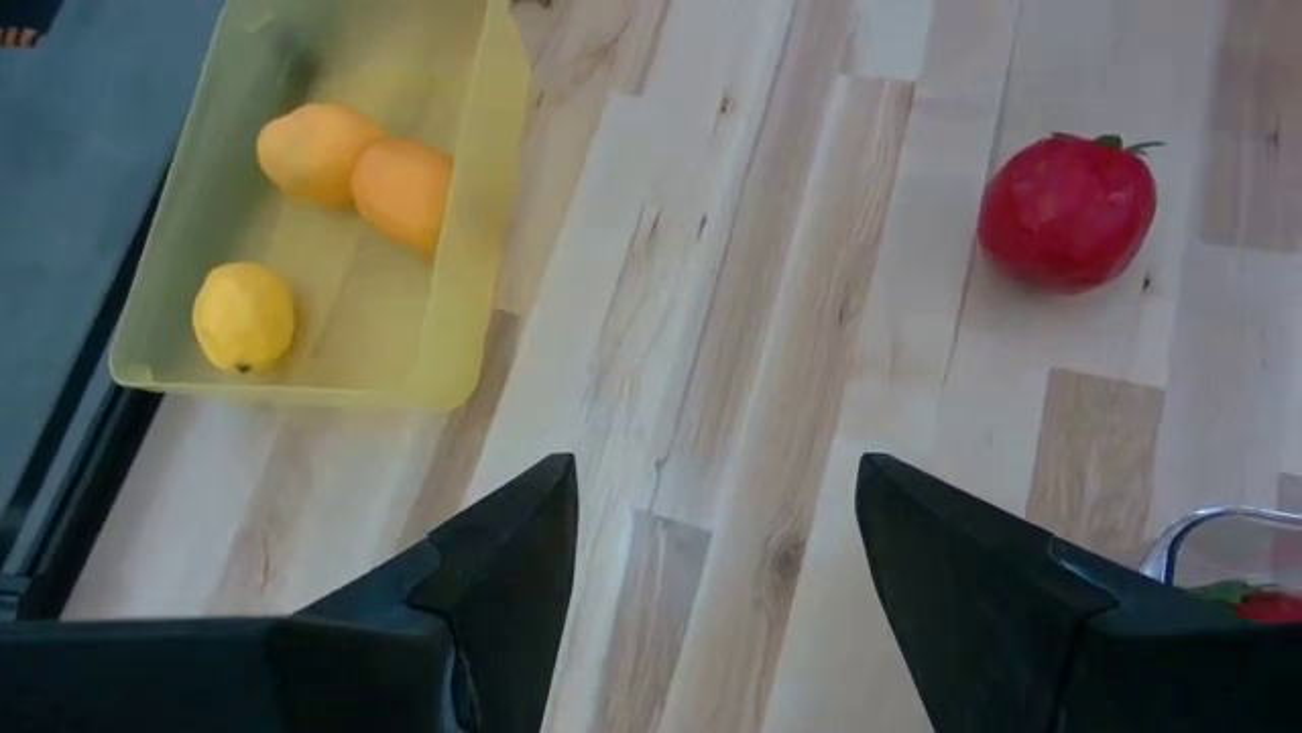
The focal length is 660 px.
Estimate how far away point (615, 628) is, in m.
0.32
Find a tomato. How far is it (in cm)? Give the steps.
Pixel: (1069, 204)
Edge pixels: (1065, 292), (1070, 137)
Span in pixels = sqrt((1070 - 1065)^2 + (292 - 137)^2) = 155 px
Physical span: about 6.3 cm
Depth = focal length * physical span / span in pixels = 660 * 6.3 / 155 = 26.8 cm
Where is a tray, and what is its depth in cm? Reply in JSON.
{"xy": [413, 60], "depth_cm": 44.0}
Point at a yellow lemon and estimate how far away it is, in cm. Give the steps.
Pixel: (241, 316)
Edge pixels: (243, 263), (243, 371)
Span in pixels = 371 - 263 = 108 px
Physical span: about 6.3 cm
Depth = focal length * physical span / span in pixels = 660 * 6.3 / 108 = 38.5 cm
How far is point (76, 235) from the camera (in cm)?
45.7
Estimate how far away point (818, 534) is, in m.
0.30
